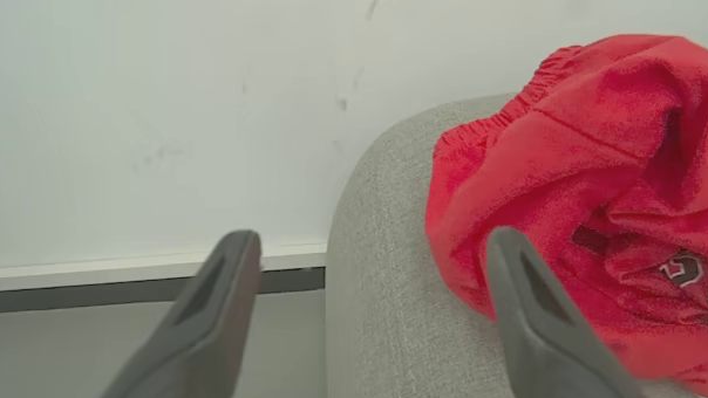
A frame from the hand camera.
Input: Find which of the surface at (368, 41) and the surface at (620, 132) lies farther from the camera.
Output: Checking the surface at (368, 41) against the surface at (620, 132), the farther from the camera turns out to be the surface at (368, 41).
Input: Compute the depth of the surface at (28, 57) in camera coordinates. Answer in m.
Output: The depth of the surface at (28, 57) is 0.512 m.
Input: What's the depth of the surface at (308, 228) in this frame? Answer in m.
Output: From where the picture was taken, the surface at (308, 228) is about 0.633 m away.
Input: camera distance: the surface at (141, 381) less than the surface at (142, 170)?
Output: Yes
